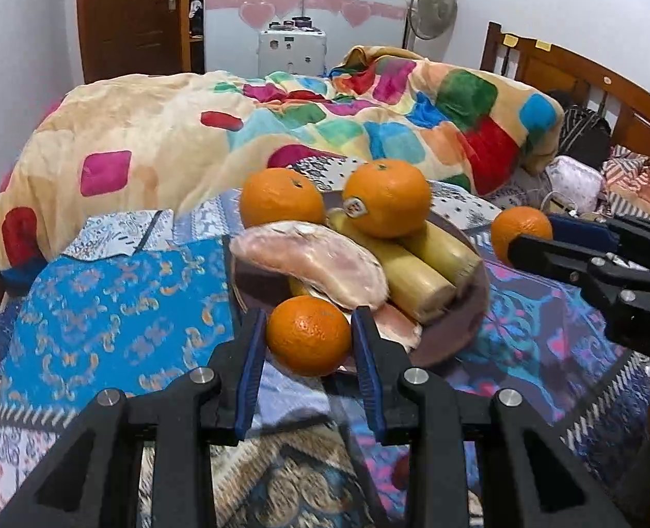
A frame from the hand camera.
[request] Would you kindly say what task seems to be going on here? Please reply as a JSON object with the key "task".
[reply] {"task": "using a gripper to pick up or place an orange at a plate of food items"}
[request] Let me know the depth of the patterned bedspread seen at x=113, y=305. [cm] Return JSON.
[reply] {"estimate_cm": 20.4}
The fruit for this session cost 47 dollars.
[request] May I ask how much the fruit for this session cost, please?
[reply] 47 dollars
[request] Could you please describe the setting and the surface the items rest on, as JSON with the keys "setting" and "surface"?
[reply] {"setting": "bedroom", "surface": "bed covered with patterned fabric"}
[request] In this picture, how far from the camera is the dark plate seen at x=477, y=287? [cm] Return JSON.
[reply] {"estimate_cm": 22.0}
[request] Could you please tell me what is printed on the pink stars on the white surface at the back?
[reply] They're pink hearts, not stars.
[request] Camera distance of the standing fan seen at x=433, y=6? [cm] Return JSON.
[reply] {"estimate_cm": 122.4}
